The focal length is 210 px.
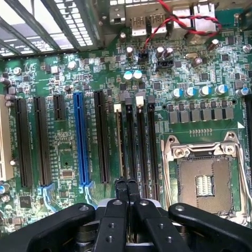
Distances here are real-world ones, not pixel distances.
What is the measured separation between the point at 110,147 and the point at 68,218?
0.389 ft

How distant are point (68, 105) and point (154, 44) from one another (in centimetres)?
10.6

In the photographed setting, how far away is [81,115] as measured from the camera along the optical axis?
197 millimetres

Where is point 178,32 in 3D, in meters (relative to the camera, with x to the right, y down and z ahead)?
(0.047, -0.084, 0.190)

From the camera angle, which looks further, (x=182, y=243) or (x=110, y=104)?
(x=110, y=104)

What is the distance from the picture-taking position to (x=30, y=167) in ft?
0.672

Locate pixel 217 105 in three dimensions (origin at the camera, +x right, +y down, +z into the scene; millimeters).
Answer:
(88, -19, 207)

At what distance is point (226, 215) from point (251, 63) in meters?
0.148

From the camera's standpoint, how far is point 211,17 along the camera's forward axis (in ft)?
0.580

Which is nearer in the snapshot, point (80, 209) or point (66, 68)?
point (80, 209)

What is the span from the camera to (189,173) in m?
0.205

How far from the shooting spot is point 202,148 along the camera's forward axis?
0.667 ft

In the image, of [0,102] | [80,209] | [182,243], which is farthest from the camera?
[0,102]

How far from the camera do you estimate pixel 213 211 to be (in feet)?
0.670

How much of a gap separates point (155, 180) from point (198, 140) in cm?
5.7

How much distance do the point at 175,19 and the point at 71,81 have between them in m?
0.111

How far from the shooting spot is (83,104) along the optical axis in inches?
7.95

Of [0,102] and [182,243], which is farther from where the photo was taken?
[0,102]

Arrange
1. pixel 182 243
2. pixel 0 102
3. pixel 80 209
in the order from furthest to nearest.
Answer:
pixel 0 102 > pixel 80 209 > pixel 182 243

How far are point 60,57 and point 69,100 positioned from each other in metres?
0.045

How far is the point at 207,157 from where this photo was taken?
20.4 centimetres

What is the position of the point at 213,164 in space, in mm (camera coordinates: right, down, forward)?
(83, 37, 205)

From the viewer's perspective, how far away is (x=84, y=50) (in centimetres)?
20.7
